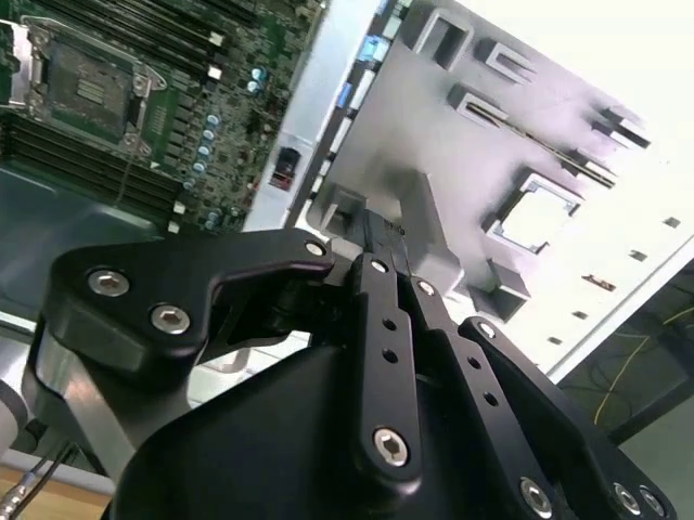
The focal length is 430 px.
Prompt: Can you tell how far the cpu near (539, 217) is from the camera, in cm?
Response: 36

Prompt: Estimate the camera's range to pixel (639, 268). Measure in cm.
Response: 41

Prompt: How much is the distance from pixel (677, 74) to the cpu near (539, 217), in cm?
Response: 14

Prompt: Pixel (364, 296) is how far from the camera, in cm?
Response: 10

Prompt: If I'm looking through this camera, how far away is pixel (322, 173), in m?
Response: 0.36

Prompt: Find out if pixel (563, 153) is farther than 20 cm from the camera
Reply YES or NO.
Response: YES

